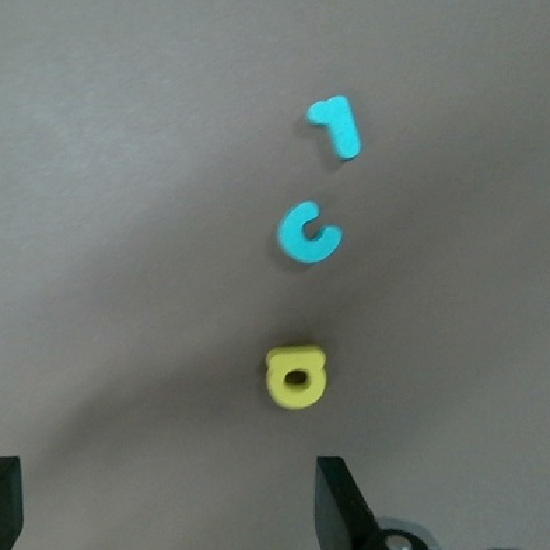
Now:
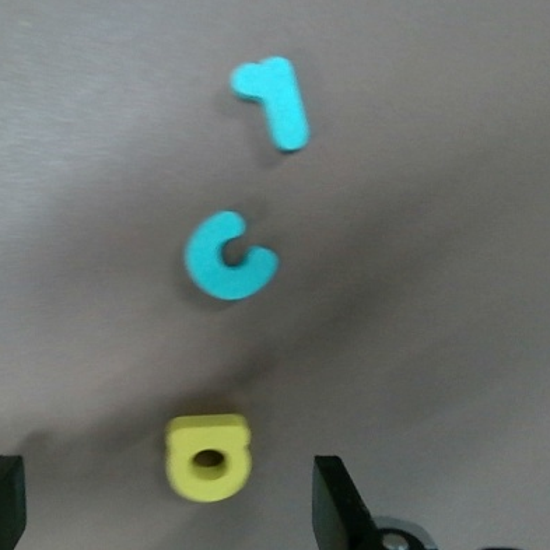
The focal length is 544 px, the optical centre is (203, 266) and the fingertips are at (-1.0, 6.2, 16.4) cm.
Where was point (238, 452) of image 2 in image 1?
[317, 372]
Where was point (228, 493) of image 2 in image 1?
[312, 401]
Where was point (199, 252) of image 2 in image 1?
[288, 230]
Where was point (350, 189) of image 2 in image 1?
[391, 183]
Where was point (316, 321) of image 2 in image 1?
[372, 277]
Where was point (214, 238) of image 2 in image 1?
[299, 220]
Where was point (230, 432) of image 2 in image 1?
[311, 357]
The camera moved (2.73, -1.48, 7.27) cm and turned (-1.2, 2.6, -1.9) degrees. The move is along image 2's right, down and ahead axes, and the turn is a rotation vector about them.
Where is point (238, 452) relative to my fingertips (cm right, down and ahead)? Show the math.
Match in image 1: (317, 372)
Lens distortion: small
With the camera's turn undone = (317, 372) rotated by (1.2, -2.6, 1.9) degrees = (288, 363)
Parallax in y = 363 - 452 = -89 px
Pixels from centre = 363 - 266 = 97 px
Depth = (focal length · move down - pixels from centre · move ahead) / parallax = (544 · (-1.48) - 97 · 7.27) / (-89) = (-805.12 - 705.19) / (-89) = -1510.31 / (-89) = 17.0 cm
Right of the camera = (x - centre x) · depth / focal length = (238 - 203) · 17.0 / 544 = 1.1 cm
Down from the camera = (y - centre y) · depth / focal length = (452 - 266) · 17.0 / 544 = 5.8 cm
Offset = (right, down, depth) - fingertips = (1.1, 5.8, 17.0) - (-1.0, 6.2, 16.4) = (2.1, -0.4, 0.6) cm
Between the fingers? maybe
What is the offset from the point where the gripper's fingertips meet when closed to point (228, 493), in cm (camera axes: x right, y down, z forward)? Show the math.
Match in image 1: (312, 401)
Lens distortion: small
With the camera's turn undone = (312, 401) rotated by (1.2, -2.6, 1.9) degrees = (282, 391)
Parallax in y = 391 - 493 = -102 px
Pixels from centre = 391 - 266 = 125 px
Depth = (focal length · move down - pixels from centre · move ahead) / parallax = (544 · (-1.48) - 125 · 7.27) / (-102) = (-805.12 - 908.75) / (-102) = -1713.87 / (-102) = 16.8 cm
Right of the camera = (x - centre x) · depth / focal length = (228 - 203) · 16.8 / 544 = 0.8 cm
Down from the camera = (y - centre y) · depth / focal length = (493 - 266) · 16.8 / 544 = 7.0 cm
Offset = (right, down, depth) - fingertips = (0.8, 7.0, 16.8) - (-1.0, 6.2, 16.4) = (1.8, 0.8, 0.4) cm
Between the fingers? yes
